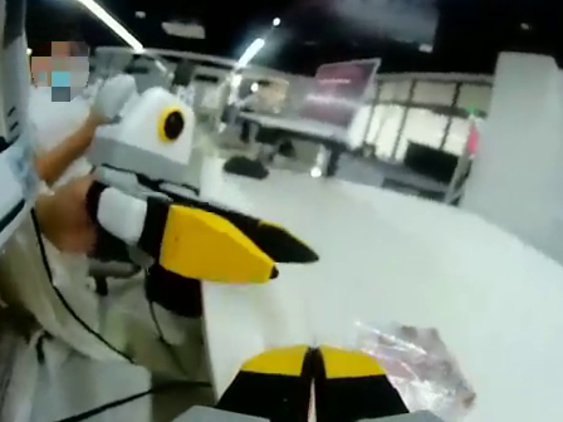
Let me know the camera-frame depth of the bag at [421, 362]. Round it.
12 cm
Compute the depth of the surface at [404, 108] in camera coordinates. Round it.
403 cm
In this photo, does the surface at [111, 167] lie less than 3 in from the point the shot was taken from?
No
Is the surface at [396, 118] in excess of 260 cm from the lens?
Yes
